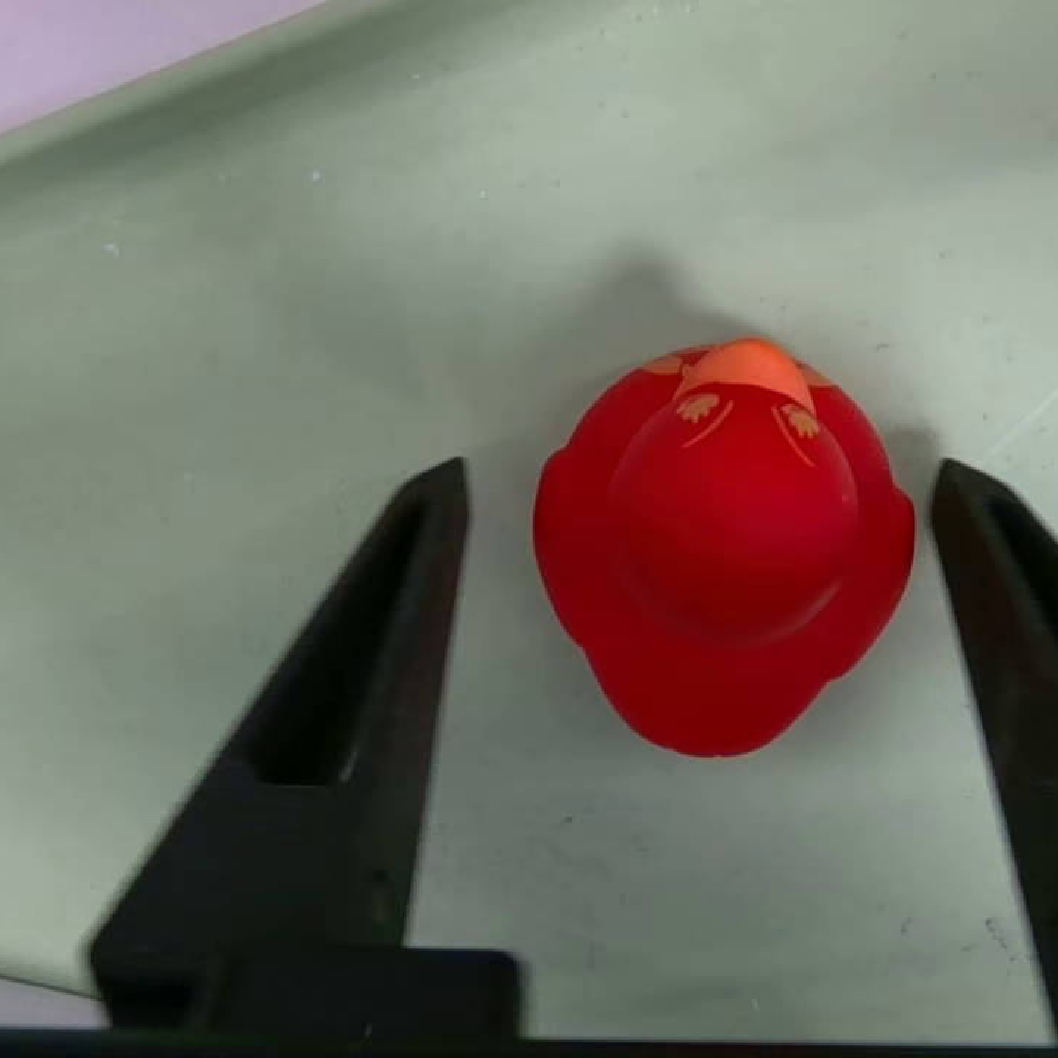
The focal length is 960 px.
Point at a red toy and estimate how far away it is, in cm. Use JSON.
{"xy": [720, 501], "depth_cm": 9.3}
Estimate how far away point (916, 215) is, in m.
0.12
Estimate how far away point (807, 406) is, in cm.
9.9
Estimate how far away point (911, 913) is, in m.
0.15
